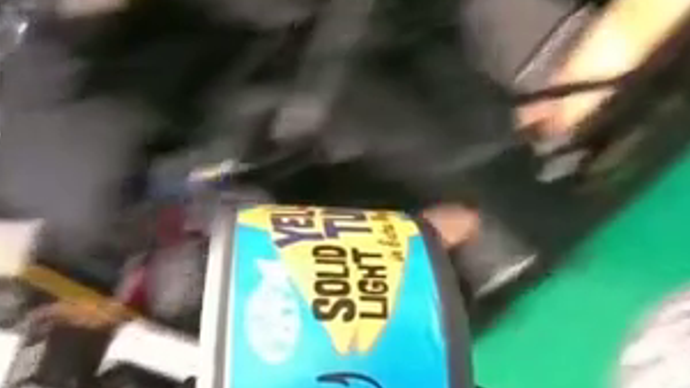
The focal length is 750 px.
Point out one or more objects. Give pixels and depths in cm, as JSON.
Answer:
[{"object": "blue-labelled tin", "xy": [325, 379], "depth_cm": 8.2}]

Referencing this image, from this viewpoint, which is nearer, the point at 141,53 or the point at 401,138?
the point at 141,53

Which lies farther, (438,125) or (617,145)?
(617,145)

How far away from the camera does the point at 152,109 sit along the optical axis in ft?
0.55

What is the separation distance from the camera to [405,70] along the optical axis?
7.63 inches

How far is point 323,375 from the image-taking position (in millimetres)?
83

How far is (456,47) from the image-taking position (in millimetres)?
200

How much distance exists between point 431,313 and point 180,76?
0.337 feet

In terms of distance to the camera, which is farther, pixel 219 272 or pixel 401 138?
pixel 401 138

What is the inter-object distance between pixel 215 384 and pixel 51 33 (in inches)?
3.97

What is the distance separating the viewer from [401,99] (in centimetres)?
19.5

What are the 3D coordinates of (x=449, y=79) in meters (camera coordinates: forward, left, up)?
(0.200, -0.026, 0.029)

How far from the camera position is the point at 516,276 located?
49.8cm

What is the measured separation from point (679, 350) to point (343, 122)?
214mm

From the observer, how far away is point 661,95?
0.44 meters

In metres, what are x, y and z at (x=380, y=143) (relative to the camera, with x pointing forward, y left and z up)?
(0.199, -0.009, 0.013)

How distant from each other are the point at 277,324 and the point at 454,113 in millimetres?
128

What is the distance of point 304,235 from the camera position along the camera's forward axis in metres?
0.10
